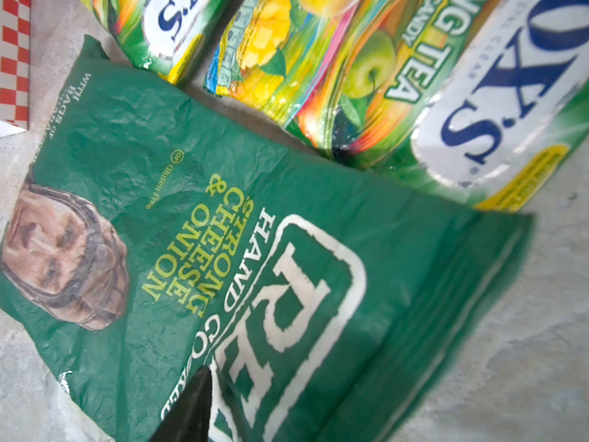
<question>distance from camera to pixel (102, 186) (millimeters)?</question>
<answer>approximately 131 mm</answer>
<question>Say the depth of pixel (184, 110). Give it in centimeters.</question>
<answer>approximately 13.3 cm</answer>
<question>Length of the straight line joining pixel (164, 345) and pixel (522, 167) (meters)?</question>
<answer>approximately 0.172 m</answer>
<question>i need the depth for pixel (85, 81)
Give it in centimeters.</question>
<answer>approximately 13.8 cm</answer>
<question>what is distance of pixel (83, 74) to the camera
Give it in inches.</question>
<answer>approximately 5.5 in</answer>
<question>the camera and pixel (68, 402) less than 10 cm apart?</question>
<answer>no</answer>
